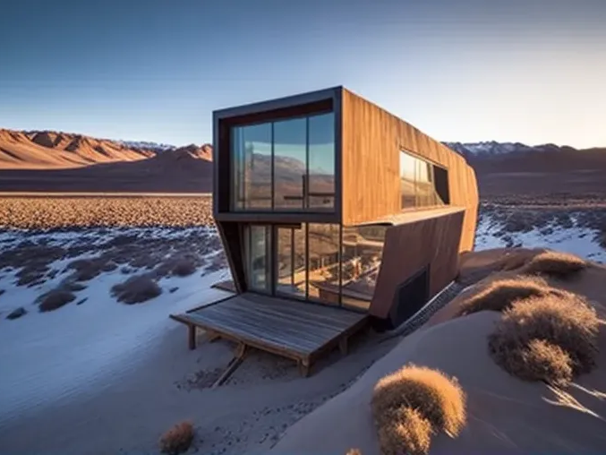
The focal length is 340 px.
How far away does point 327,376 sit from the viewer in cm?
639

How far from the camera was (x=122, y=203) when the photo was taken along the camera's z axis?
38.6 metres

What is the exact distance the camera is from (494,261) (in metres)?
14.9

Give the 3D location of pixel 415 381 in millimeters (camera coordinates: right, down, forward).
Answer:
(1192, 1622, 3669)

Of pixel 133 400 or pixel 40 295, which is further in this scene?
pixel 40 295

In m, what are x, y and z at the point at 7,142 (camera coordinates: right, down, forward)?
(-55.40, -15.89, 63.54)

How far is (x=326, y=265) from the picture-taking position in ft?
28.1

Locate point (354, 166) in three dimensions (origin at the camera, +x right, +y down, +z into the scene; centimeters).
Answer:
(107, -129, 726)

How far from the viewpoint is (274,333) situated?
280 inches

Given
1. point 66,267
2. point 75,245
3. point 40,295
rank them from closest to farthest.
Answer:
point 40,295 → point 66,267 → point 75,245

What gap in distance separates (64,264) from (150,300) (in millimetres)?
7687

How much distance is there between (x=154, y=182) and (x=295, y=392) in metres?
64.0

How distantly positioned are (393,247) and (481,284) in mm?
2770

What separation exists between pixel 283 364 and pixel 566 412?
479 centimetres

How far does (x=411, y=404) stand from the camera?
3.44 metres

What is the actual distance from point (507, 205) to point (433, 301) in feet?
113

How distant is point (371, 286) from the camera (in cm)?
828

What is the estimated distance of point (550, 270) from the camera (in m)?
7.82

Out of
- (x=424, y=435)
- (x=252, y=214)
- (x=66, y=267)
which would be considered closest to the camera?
(x=424, y=435)

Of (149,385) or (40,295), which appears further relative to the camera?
(40,295)

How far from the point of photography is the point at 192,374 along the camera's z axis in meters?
7.20

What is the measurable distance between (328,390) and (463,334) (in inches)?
98.7

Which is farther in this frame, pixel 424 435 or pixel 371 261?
pixel 371 261
